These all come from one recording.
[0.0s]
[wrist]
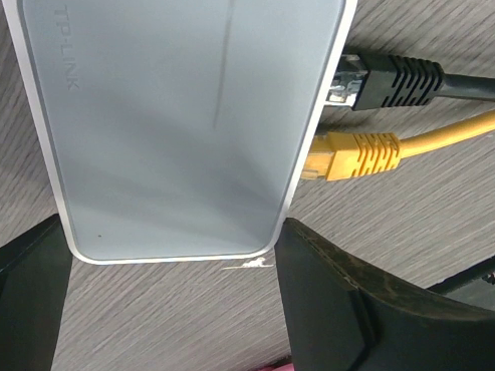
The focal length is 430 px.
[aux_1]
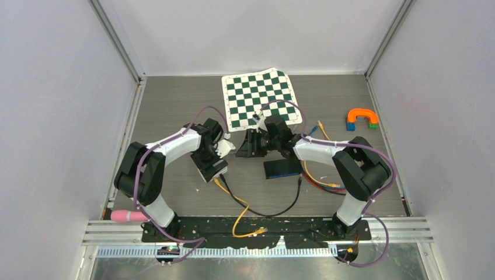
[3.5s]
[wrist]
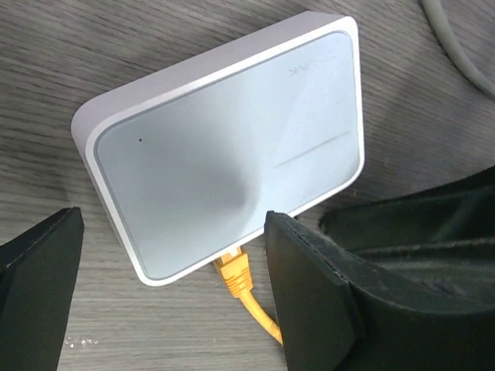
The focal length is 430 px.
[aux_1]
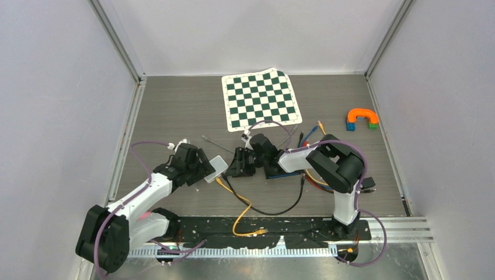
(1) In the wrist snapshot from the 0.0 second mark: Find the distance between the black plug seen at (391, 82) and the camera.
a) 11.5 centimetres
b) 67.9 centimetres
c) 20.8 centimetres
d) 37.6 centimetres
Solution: a) 11.5 centimetres
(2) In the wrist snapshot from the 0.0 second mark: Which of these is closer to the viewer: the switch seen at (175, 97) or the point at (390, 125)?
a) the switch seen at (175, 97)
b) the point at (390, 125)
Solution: a) the switch seen at (175, 97)
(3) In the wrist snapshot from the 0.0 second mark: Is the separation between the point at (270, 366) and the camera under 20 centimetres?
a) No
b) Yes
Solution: a) No
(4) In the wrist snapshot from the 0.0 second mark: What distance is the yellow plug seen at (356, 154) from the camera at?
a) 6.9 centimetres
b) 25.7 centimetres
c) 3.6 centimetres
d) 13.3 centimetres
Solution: d) 13.3 centimetres
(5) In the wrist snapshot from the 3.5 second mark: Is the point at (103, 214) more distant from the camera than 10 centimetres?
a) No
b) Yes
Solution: b) Yes
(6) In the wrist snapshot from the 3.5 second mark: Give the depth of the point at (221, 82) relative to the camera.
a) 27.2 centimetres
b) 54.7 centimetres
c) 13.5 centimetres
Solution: c) 13.5 centimetres
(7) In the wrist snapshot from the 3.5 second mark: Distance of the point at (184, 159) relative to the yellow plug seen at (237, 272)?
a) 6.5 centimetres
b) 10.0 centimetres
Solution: a) 6.5 centimetres
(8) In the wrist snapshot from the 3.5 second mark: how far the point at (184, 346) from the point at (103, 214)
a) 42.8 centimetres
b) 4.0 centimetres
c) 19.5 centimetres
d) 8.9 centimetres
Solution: d) 8.9 centimetres
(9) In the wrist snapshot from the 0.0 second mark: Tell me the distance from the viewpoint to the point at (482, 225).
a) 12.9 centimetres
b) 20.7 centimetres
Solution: b) 20.7 centimetres
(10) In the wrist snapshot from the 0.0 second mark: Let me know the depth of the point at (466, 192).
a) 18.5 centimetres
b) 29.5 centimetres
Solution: a) 18.5 centimetres
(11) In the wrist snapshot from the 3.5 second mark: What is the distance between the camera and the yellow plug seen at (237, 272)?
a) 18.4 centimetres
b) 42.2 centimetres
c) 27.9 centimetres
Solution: a) 18.4 centimetres
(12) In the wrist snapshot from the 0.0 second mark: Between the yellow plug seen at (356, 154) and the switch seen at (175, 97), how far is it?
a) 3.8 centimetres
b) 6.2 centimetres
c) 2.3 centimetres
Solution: b) 6.2 centimetres
